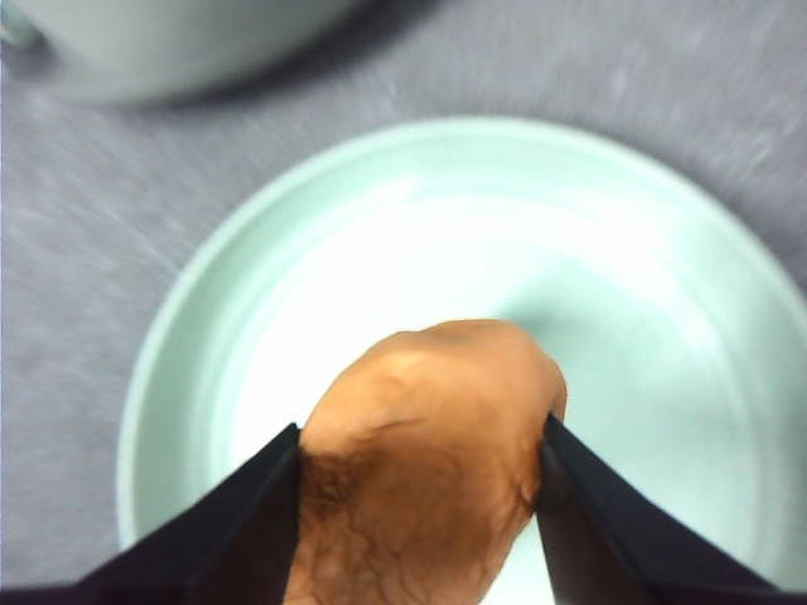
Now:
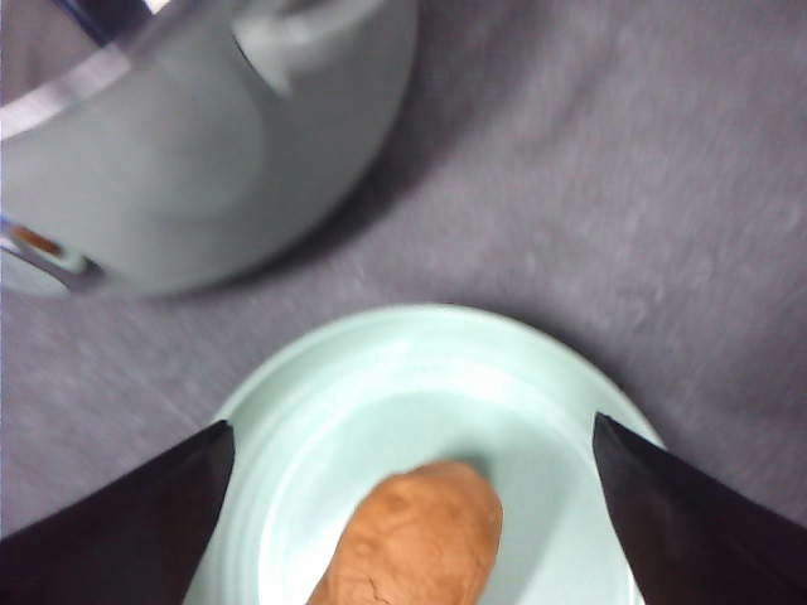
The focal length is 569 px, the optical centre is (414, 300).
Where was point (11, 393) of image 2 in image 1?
out of view
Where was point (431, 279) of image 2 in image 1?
[484, 101]
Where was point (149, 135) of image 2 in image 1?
out of view
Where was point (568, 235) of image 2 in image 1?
[672, 46]
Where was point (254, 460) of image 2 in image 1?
[248, 313]
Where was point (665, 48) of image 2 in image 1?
out of view
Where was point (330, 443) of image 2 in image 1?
[345, 297]
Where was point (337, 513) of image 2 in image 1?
hidden
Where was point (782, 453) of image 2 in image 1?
out of view
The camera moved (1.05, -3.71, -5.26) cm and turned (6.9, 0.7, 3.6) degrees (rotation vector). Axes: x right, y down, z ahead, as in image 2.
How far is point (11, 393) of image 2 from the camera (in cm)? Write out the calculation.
Same point in image 1: out of view, so can't triangulate
Estimated depth ≈ 28.6 cm
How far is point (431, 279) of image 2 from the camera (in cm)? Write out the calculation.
Same point in image 1: (484, 101)
Lens distortion: small
Without the rotation = (484, 101) rotated by (-6.9, -0.7, -3.6) degrees = (465, 172)
Shift in y = 172 − 279 = -107 px
Pixels from centre = 172 − 300 = -128 px
Depth = (focal length × move down − pixels from centre × move ahead) ÷ shift = (569 × (-3.71) − (-128) × (-5.26)) ÷ (-107) = (-2110.99 − 673.28) ÷ (-107) = -2784.27 ÷ (-107) = 26.0 cm
